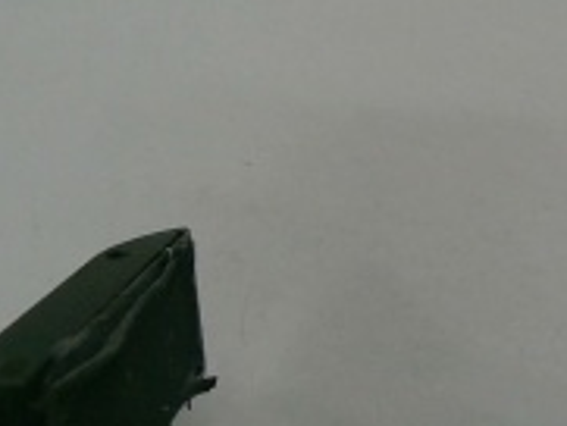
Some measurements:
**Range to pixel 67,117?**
7.0 inches, roughly.

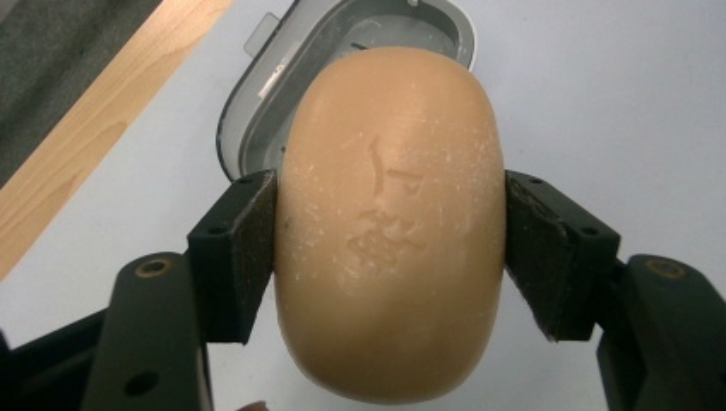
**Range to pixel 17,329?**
8.7 inches, roughly.

